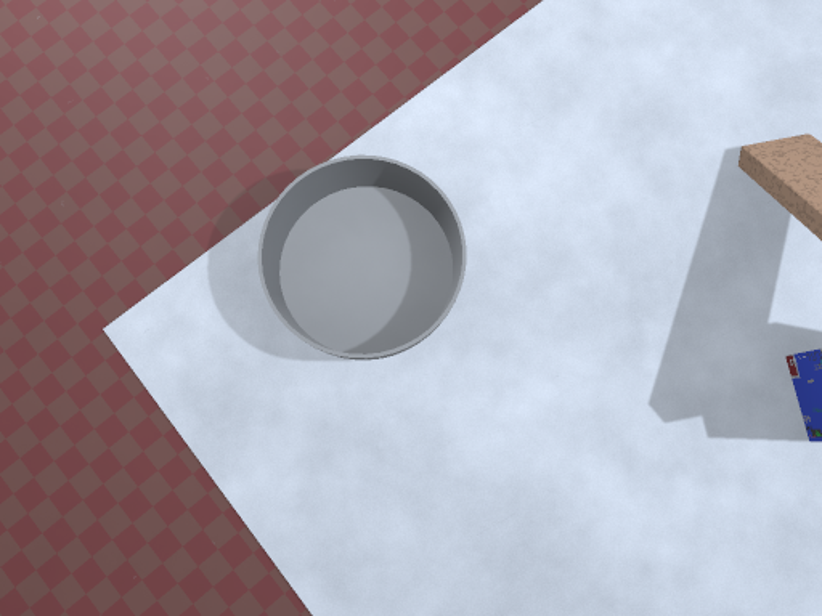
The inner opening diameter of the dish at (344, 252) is 0.102 m.
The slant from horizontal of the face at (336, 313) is 0°.
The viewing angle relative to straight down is 10°.
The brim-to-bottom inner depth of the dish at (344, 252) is 0.035 m.
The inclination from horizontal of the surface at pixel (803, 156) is 43°.
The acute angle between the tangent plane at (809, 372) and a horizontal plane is 90°.
